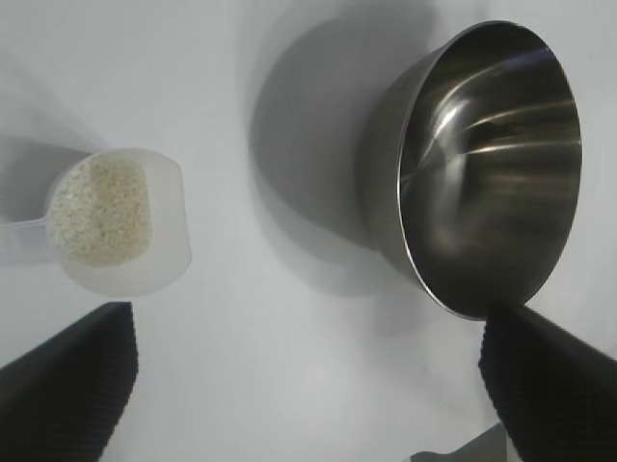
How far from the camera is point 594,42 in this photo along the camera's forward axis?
0.588 m

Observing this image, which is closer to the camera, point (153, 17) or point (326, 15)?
point (153, 17)

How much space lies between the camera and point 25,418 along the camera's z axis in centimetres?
7.9

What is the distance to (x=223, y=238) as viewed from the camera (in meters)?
0.359

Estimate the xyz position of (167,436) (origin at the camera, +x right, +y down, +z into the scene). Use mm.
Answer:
(-103, 152, 349)

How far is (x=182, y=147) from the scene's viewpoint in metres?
0.336

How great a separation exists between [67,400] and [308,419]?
1.172 ft

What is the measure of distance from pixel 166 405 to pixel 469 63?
1.088 ft

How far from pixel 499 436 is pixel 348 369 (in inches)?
7.69

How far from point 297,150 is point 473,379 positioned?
1.090 ft

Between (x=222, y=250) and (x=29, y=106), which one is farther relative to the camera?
(x=222, y=250)

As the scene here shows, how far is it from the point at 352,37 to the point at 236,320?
0.244m

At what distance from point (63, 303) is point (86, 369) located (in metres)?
0.231

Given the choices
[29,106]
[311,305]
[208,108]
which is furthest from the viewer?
[311,305]

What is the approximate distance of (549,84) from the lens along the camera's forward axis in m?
0.383

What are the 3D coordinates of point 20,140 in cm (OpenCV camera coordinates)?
(-16.5, -4.4, 28.2)

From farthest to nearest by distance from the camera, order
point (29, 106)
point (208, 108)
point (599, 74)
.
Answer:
point (599, 74), point (208, 108), point (29, 106)

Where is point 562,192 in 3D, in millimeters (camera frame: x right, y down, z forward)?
(200, -21, 405)

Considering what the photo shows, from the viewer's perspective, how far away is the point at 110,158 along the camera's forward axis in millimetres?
253

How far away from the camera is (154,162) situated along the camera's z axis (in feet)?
0.926

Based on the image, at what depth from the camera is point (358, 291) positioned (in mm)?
438

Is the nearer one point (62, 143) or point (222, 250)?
point (62, 143)

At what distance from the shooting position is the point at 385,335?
463 millimetres
